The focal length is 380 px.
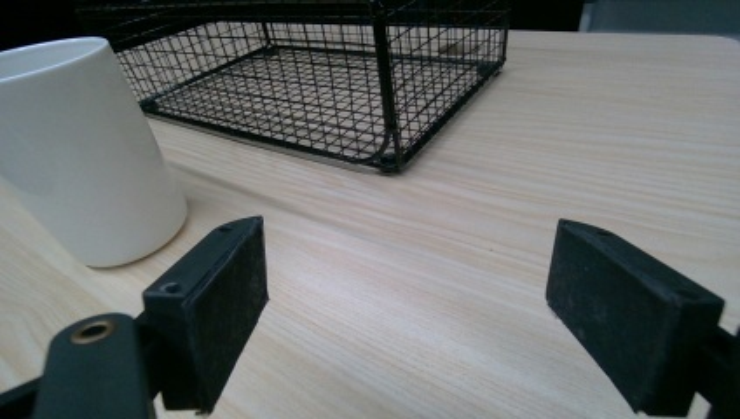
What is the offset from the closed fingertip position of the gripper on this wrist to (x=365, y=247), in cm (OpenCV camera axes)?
(-1.1, 1.3, 8.5)

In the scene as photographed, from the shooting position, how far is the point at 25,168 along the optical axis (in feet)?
0.529

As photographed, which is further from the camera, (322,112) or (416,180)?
(322,112)

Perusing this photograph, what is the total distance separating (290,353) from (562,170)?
7.24 inches

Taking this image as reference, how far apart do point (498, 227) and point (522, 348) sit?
68 millimetres

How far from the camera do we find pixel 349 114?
31.9 centimetres

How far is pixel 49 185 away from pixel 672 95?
391 millimetres

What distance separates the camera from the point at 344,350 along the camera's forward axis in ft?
0.501

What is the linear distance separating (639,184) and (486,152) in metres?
0.087

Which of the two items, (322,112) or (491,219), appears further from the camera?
(322,112)

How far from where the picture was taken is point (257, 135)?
0.298 meters

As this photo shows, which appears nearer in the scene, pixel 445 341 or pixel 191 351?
pixel 191 351

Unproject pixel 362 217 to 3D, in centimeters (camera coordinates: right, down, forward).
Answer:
(-0.4, 0.5, 21.6)

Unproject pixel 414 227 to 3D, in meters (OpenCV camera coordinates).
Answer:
(0.024, 0.010, 0.204)

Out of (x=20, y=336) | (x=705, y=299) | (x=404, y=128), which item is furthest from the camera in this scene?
(x=404, y=128)

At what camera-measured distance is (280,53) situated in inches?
19.24

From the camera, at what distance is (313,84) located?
0.370m

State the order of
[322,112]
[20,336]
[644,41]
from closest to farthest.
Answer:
[20,336] → [322,112] → [644,41]

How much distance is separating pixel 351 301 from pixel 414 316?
0.029 m

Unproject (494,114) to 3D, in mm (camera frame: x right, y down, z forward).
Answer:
(96, -73, 291)

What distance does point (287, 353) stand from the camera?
0.155 metres

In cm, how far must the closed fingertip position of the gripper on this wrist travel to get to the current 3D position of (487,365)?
6.8

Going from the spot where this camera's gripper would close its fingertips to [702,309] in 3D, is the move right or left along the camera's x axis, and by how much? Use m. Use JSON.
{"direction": "right", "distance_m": 0.044}

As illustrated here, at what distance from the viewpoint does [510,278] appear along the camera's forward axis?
170 mm

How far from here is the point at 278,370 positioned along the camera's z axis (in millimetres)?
149

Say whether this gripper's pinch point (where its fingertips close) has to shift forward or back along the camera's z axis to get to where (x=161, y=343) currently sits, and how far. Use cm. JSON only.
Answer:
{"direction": "back", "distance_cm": 5.1}
